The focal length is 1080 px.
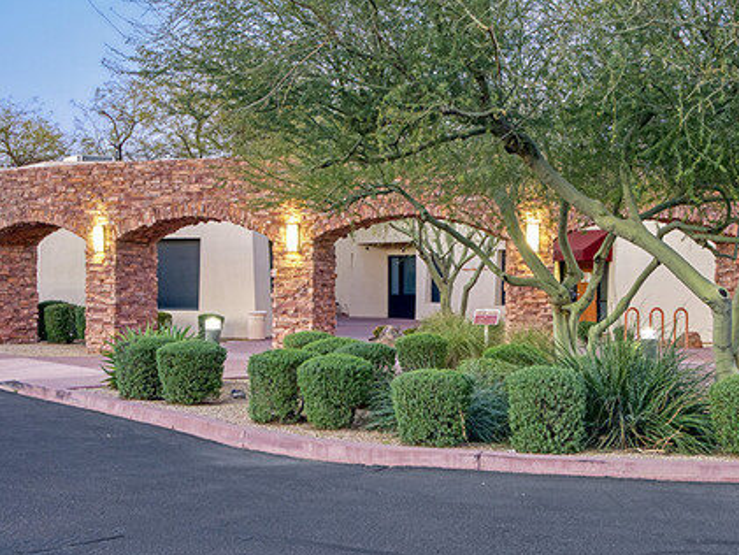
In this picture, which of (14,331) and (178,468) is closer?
(178,468)

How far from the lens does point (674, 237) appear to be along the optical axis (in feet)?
88.5

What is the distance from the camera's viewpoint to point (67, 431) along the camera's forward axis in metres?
12.6

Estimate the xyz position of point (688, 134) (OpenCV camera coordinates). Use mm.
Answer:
(2892, -1294, 9534)

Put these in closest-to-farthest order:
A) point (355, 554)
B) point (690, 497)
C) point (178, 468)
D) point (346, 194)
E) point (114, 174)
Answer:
1. point (355, 554)
2. point (690, 497)
3. point (178, 468)
4. point (346, 194)
5. point (114, 174)

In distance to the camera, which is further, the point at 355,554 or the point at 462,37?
the point at 462,37

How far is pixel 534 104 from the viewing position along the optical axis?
10309 millimetres

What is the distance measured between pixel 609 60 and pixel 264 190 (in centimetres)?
1100

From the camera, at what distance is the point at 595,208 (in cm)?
1160

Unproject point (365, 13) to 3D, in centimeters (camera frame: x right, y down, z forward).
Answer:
(-3, -240, 975)

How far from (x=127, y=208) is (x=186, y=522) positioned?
55.5 ft

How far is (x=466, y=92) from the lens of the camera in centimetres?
1032

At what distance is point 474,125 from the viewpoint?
1094cm

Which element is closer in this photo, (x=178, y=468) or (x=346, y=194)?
(x=178, y=468)

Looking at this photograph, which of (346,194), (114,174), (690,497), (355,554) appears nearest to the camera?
(355,554)

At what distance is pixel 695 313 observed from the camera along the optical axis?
83.8 ft

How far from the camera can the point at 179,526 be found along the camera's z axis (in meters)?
7.54

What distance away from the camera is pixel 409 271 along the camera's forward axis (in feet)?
133

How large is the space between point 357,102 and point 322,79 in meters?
0.50

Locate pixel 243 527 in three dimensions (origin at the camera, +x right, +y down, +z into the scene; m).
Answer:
(-0.84, 1.67, 7.45)

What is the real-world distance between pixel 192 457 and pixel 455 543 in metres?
4.39

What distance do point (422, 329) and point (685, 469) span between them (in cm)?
1142

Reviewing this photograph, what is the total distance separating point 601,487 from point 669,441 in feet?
4.84
